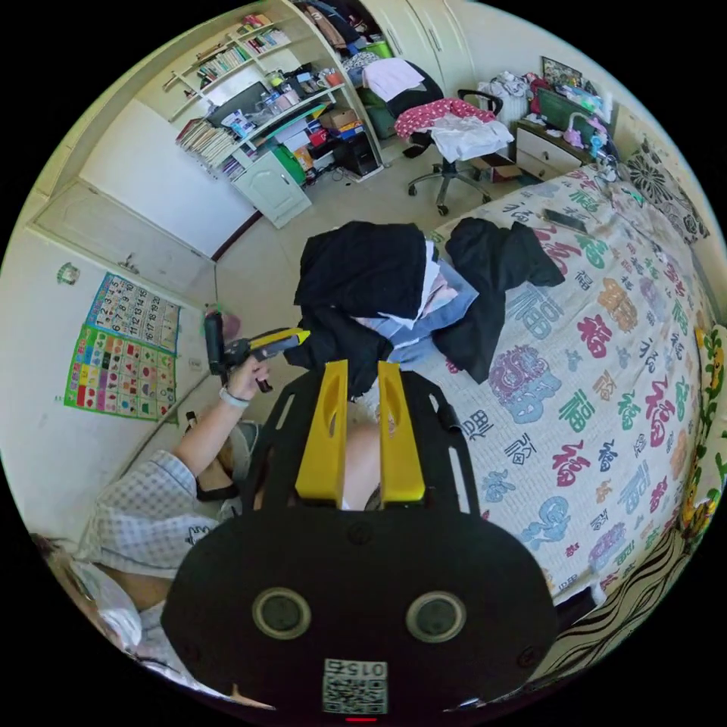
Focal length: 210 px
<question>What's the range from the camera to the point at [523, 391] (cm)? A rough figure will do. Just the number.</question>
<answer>44</answer>
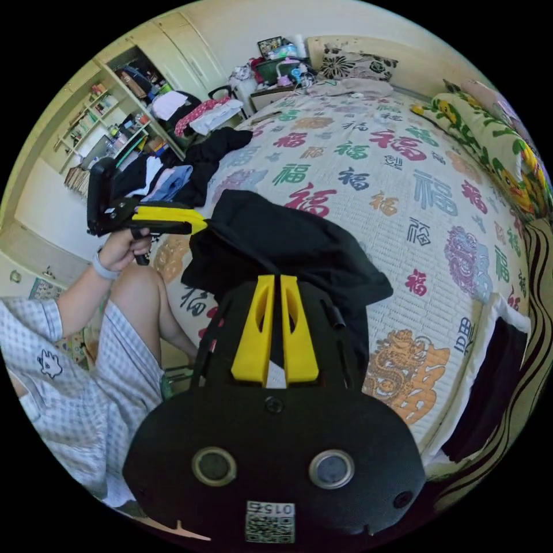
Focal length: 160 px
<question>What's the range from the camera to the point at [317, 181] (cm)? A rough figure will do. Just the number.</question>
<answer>36</answer>
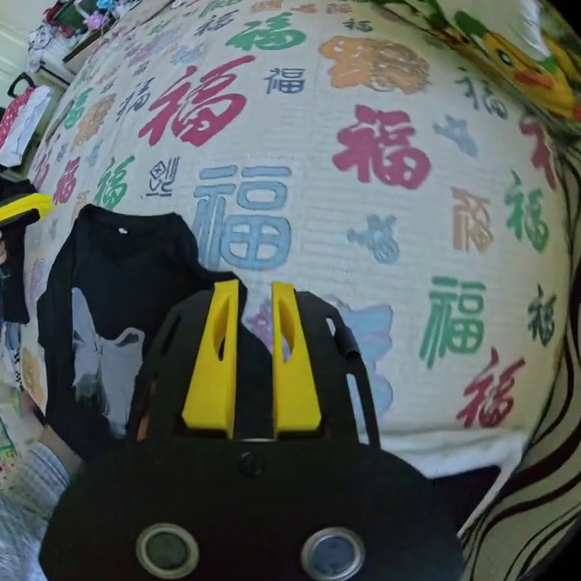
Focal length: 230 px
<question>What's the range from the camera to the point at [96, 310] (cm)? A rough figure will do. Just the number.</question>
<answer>29</answer>
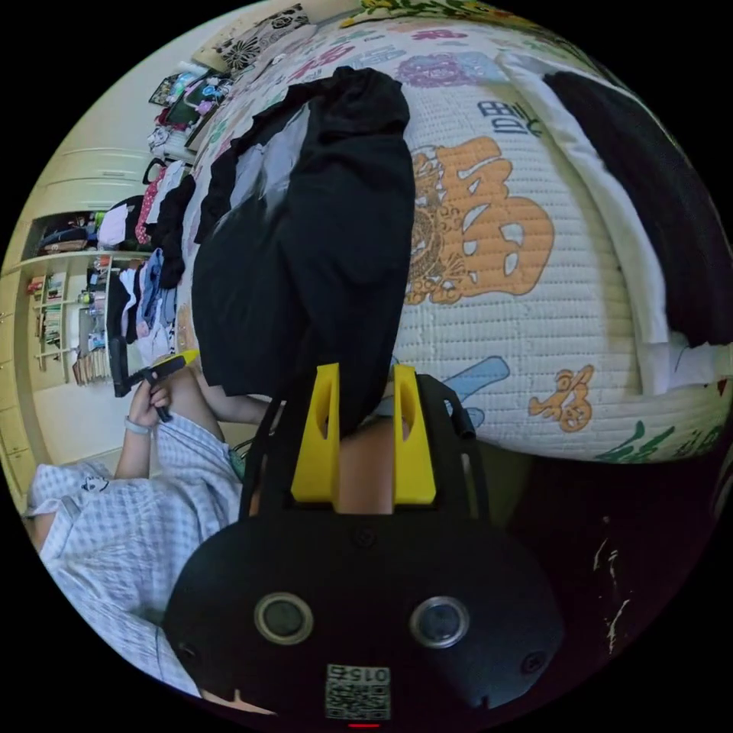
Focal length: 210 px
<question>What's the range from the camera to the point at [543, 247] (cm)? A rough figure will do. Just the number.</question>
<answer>11</answer>
